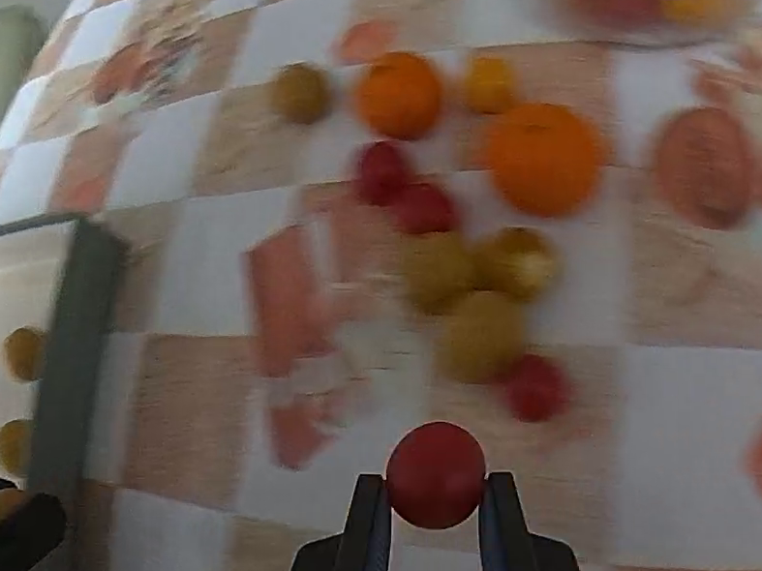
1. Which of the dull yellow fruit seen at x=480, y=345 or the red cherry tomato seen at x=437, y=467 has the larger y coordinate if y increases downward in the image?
The red cherry tomato.
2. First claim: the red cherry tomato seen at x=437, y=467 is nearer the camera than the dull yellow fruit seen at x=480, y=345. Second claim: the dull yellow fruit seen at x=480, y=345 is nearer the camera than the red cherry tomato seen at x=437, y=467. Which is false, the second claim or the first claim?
The second claim.
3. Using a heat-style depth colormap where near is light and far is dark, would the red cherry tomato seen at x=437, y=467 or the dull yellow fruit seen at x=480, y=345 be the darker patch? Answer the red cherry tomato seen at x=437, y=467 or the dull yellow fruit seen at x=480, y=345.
The dull yellow fruit.
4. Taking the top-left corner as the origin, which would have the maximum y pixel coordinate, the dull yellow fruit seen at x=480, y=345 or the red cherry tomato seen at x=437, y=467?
The red cherry tomato.
